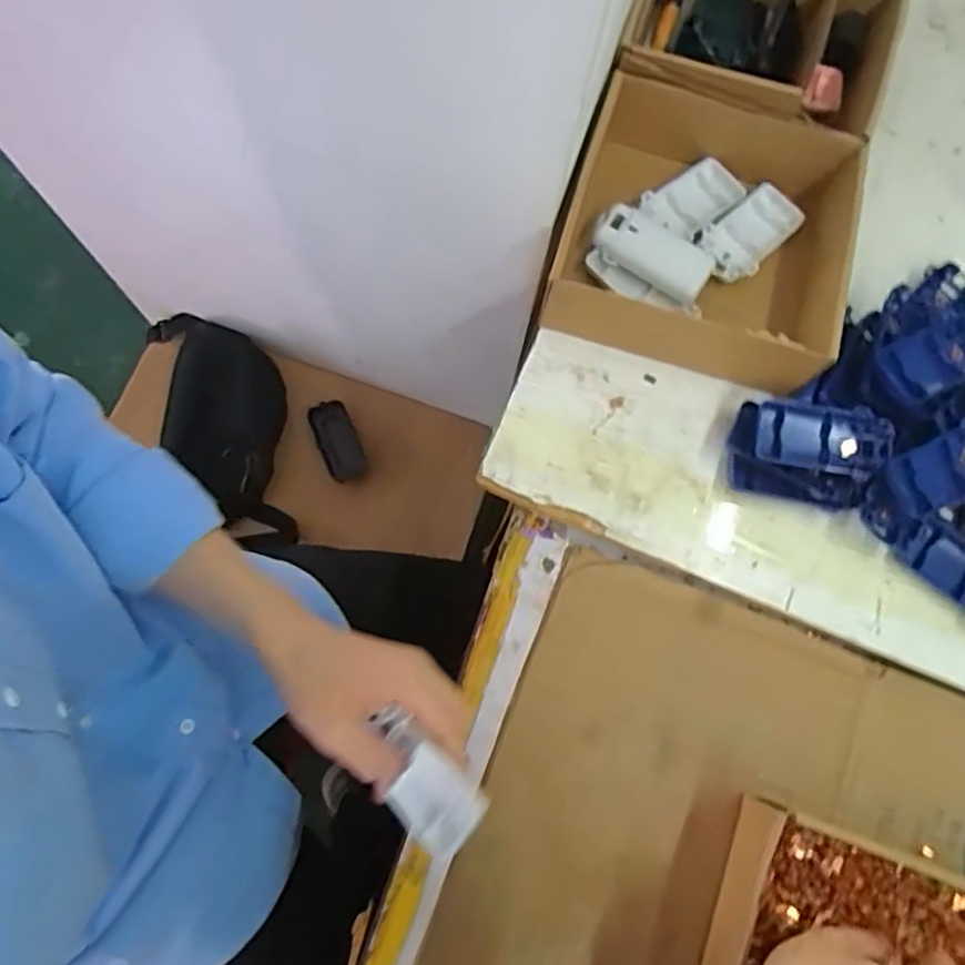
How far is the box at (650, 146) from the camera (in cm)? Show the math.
Edges: (571, 196), (851, 272)
Actual size ≈ 22.6 cm
Size in pixels = √((851 − 571)² + (272 − 196)²) = 290 px
Focal length ≈ 690 px
Depth = focal length × actual size ÷ size in pixels = 690 × 22.6 ÷ 290 = 53.8 cm
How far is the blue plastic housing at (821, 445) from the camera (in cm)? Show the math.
Edges: (732, 425), (892, 452)
Actual size ≈ 12.0 cm
Size in pixels = √((892 − 732)² + (452 − 425)²) = 162 px
Depth = focal length × actual size ÷ size in pixels = 690 × 12.0 ÷ 162 = 51.1 cm
